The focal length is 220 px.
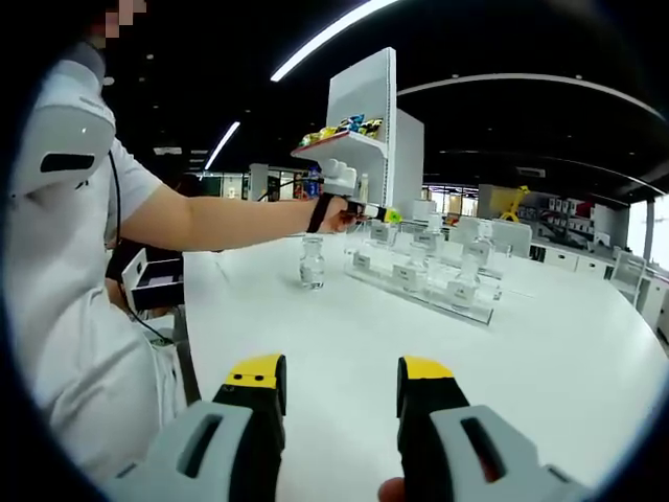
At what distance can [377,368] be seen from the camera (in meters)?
0.203

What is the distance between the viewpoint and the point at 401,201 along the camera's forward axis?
319.2 centimetres

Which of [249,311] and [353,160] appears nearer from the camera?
[249,311]

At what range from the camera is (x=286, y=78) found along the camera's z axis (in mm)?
2463

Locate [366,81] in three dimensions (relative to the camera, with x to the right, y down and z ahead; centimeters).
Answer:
(15.9, -123.1, 122.8)

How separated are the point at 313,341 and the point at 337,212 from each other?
285 mm

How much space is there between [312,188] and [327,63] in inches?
89.15

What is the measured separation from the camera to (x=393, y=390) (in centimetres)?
17.0

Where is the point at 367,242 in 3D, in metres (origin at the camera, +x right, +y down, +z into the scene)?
(0.055, -0.025, 0.523)

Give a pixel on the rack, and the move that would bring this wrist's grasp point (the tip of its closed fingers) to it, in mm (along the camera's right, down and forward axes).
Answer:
[439,295], offset (151, 18, 220)

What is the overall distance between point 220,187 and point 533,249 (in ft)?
24.209

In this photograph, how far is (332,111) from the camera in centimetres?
156.3

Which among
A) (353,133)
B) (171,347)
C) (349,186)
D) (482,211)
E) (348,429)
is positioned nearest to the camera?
(348,429)

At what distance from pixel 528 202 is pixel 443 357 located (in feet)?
19.536

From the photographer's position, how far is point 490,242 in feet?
1.072

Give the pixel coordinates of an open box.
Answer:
[152, 280]

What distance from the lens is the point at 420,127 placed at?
128.70 inches

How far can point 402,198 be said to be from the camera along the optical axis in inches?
125.65

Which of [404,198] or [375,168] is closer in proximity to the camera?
[375,168]
